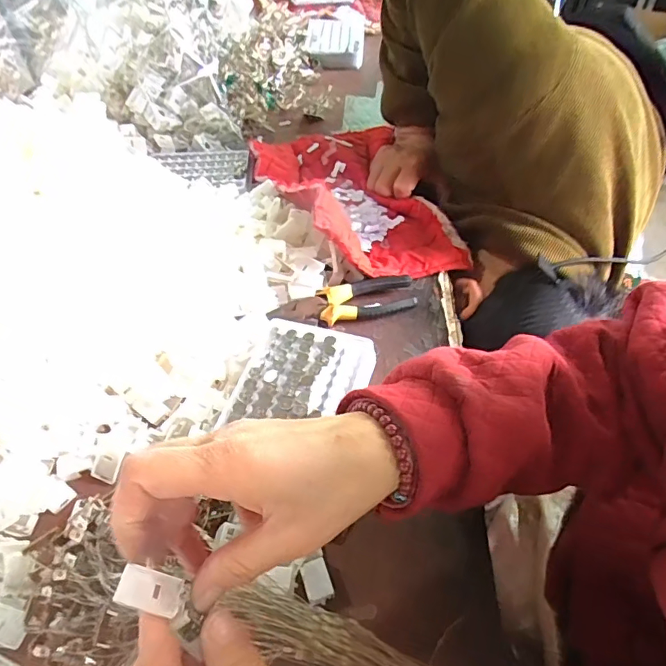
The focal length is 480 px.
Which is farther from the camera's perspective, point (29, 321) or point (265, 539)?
point (29, 321)

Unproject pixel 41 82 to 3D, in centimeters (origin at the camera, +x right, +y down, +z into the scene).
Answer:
(-35.9, -30.8, 64.2)

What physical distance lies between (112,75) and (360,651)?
0.646 m

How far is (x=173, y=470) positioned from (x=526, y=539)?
34.9 centimetres

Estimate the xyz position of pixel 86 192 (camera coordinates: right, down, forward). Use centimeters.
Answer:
(-22.8, -13.0, 47.5)

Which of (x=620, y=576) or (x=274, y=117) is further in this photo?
(x=274, y=117)

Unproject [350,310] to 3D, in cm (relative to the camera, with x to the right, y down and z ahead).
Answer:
(1.8, -2.1, 46.7)

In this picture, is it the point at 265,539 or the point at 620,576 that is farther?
the point at 620,576

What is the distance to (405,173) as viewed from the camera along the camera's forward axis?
56.8 cm

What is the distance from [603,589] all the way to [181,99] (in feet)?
2.241

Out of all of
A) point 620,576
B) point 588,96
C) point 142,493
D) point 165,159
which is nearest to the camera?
point 142,493

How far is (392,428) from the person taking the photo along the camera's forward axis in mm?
230

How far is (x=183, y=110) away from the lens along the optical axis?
0.629m

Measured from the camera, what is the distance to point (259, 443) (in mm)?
212

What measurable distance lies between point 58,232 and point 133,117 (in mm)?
251

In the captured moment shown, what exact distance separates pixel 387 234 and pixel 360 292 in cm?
10.2

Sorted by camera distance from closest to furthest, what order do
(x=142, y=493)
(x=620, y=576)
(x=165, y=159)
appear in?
(x=142, y=493) < (x=620, y=576) < (x=165, y=159)

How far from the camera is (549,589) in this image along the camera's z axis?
0.397 m

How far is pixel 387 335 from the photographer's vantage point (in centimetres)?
45.9

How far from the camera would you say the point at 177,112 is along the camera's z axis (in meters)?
0.626

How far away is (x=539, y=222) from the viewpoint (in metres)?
0.490

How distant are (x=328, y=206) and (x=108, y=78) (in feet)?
1.116

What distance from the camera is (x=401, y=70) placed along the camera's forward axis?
23.23 inches
